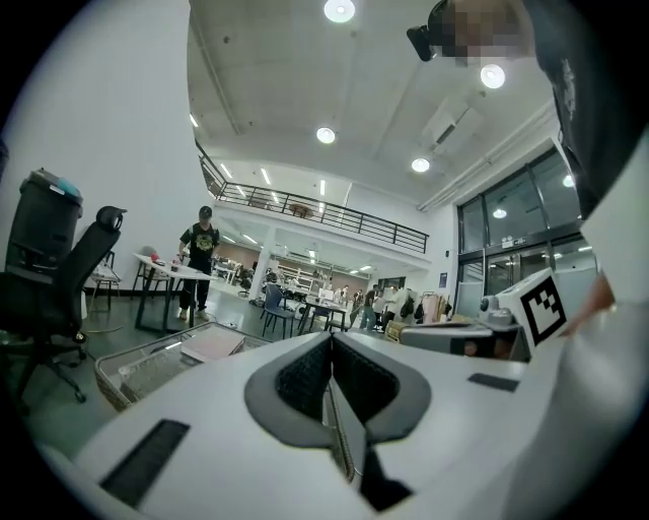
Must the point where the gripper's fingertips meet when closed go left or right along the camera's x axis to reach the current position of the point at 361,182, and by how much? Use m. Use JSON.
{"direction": "right", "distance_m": 1.244}

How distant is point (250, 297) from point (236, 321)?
174.6 cm

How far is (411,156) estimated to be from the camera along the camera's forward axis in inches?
168.18

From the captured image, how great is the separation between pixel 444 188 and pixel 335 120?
405.5 cm

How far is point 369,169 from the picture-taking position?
495.7 centimetres

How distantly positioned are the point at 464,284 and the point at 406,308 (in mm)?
2005

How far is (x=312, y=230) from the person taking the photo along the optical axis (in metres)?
4.51

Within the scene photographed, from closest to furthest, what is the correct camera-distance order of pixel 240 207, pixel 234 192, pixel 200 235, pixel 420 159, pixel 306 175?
pixel 200 235 → pixel 420 159 → pixel 240 207 → pixel 234 192 → pixel 306 175

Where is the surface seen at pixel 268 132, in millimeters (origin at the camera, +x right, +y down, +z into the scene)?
(-2180, -4738, 4543)

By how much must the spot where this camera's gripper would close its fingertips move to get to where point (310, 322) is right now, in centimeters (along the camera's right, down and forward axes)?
(-36.0, 133.7, 312.0)

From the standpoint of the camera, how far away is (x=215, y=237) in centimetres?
194.3

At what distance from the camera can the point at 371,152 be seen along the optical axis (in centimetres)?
465.9

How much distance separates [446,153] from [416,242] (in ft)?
10.42

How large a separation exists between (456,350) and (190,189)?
352.8cm

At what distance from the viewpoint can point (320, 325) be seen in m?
3.50

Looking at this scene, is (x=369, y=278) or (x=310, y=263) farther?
(x=369, y=278)

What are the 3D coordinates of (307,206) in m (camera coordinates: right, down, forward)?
(-0.685, -1.912, 5.342)

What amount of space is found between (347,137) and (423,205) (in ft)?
12.08

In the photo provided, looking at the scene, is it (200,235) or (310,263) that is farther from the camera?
(310,263)

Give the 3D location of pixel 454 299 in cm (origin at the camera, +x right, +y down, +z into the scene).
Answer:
(378.9, 117.3, 369.1)

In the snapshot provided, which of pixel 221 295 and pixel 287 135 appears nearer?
pixel 221 295

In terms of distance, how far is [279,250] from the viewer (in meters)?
4.53

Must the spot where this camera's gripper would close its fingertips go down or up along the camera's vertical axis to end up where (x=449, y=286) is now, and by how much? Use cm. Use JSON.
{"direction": "down", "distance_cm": 74.2}

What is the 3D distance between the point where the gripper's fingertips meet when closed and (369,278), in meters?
7.05

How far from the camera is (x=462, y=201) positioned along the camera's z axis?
390.5cm

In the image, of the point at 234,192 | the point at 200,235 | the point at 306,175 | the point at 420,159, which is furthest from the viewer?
the point at 306,175

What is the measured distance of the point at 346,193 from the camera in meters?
6.71
